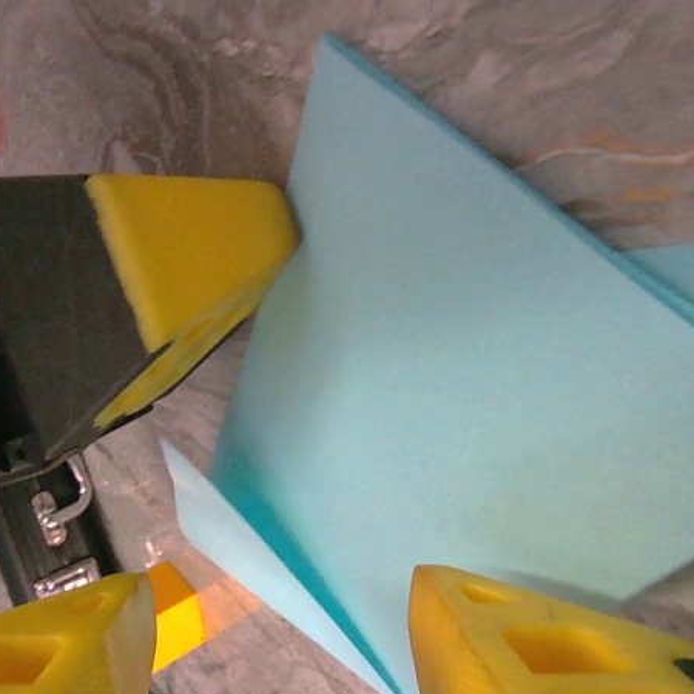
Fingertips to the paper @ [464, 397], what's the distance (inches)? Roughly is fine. My estimate: 2 inches.
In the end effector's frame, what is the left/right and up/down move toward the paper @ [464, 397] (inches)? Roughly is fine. Go 1 inch to the right and 1 inch up.
